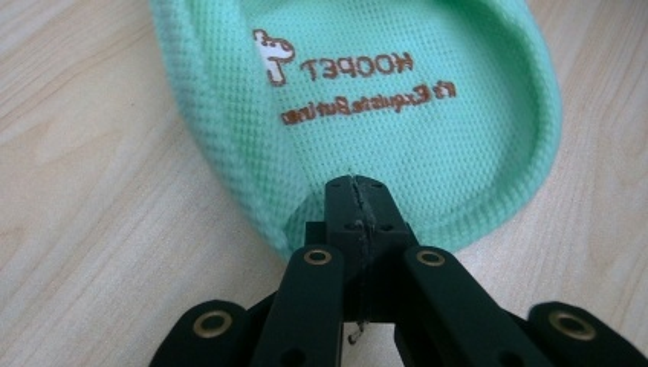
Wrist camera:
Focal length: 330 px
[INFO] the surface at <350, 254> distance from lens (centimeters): 7.6
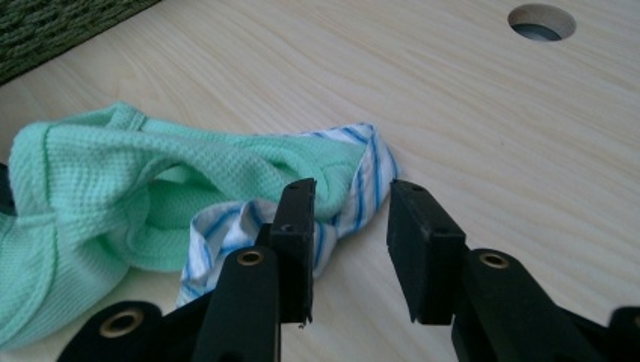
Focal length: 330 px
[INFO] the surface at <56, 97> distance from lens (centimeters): 27.0
